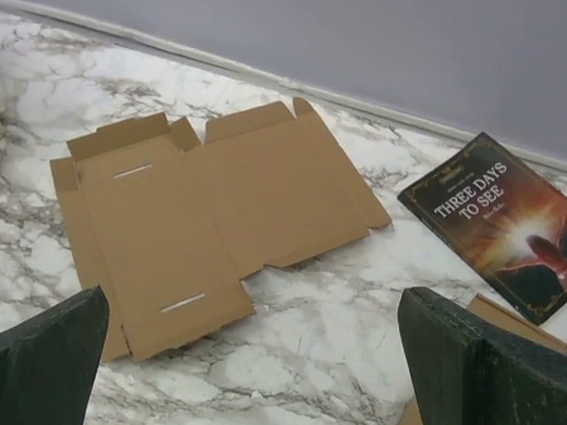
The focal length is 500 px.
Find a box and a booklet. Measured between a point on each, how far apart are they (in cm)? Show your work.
Box: at (173, 218), depth ≈ 58.3 cm
Booklet: at (509, 225), depth ≈ 56.4 cm
Offset across the image ≈ 38.6 cm
Depth offset = 58.3 - 56.4 = 1.9 cm
Total distance = sqrt(offset across the image^2 + depth offset^2) = sqrt(38.6^2 + 1.9^2) = 38.6 cm
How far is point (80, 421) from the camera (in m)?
0.125
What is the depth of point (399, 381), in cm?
48.2
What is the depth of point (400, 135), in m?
0.652
